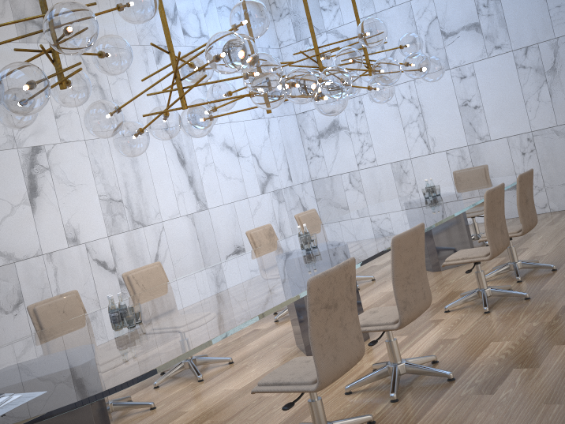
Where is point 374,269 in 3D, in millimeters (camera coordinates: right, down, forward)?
(1210, 756, 9305)

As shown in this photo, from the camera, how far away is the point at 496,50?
10.6 meters

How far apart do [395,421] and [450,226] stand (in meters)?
4.40

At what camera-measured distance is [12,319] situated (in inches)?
297

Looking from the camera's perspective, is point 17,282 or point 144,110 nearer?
point 17,282

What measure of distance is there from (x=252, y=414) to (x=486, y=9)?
8.06m

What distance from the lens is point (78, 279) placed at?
8326 millimetres

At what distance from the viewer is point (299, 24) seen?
12.4 meters

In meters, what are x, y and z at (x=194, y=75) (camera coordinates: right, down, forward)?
(-0.71, -1.09, 5.55)

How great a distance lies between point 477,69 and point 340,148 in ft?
9.06

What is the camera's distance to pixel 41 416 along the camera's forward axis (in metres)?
2.75

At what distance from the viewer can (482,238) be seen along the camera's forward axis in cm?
698

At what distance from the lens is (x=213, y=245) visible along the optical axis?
1039cm

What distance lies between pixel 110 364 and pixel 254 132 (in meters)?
8.58

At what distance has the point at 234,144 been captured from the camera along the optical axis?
36.7 ft

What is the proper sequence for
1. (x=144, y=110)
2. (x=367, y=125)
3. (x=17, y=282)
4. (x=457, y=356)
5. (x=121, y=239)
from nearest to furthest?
1. (x=457, y=356)
2. (x=17, y=282)
3. (x=121, y=239)
4. (x=144, y=110)
5. (x=367, y=125)

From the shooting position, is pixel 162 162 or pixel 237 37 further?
pixel 162 162

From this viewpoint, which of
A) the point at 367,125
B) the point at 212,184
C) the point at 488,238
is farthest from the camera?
the point at 367,125

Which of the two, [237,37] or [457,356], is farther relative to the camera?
[457,356]

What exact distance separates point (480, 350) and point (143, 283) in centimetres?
293

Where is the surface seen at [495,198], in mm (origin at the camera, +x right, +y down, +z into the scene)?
(1790, -115, 5942)

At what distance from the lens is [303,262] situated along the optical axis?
5.31 meters

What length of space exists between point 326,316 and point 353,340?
1.03ft
